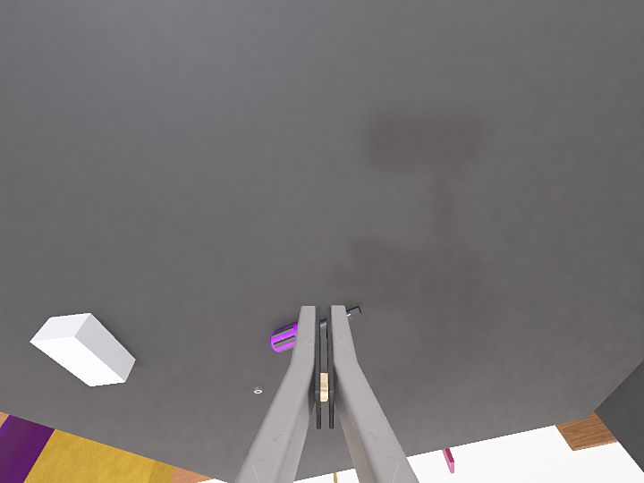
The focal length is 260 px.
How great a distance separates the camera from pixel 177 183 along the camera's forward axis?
6.99 inches

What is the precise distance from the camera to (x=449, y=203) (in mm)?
211

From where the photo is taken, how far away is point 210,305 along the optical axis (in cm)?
25.5

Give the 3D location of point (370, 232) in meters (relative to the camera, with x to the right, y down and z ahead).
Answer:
(0.041, -0.008, 0.220)

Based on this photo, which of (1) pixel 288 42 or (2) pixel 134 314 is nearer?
(1) pixel 288 42

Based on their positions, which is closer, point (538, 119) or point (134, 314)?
point (538, 119)

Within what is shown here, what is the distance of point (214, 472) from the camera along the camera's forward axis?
0.607 metres

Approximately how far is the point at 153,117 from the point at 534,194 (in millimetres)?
279

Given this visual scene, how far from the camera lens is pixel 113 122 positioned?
0.151m

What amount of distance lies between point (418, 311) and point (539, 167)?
0.580 feet

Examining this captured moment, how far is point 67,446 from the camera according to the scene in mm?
1509

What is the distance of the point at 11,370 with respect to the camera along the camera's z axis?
286mm

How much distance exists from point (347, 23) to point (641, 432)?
0.924 meters

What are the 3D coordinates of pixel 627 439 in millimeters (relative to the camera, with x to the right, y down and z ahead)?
(685, 445, 590)

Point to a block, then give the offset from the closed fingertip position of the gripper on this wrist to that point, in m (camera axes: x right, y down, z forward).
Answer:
(85,349), offset (-0.214, 0.061, 0.120)

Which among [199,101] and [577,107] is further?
[577,107]

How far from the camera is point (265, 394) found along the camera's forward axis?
1.271 feet

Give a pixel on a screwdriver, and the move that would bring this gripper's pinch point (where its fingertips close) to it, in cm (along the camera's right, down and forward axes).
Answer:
[288, 332], offset (-3.5, 5.8, 15.6)

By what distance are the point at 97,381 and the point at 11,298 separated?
11.3 cm
